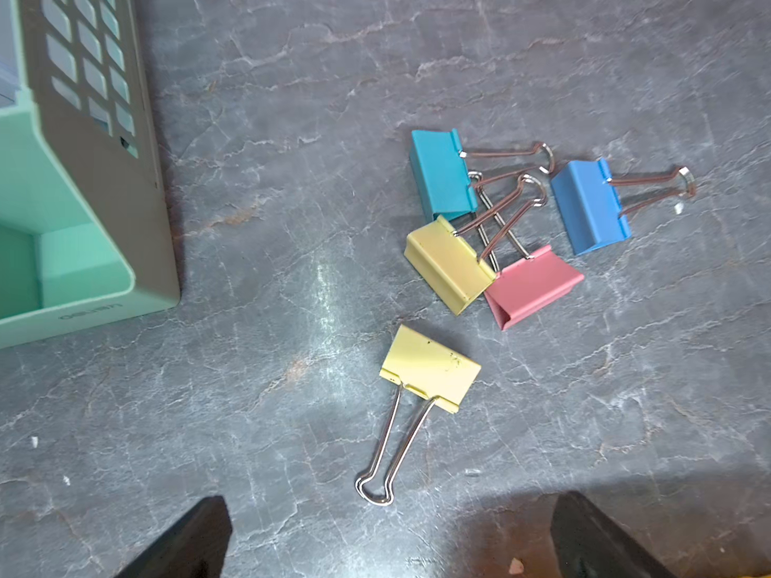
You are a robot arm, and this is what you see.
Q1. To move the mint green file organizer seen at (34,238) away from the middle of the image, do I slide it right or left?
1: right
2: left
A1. 2

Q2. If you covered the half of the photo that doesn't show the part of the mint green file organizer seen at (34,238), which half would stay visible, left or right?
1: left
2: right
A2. 1

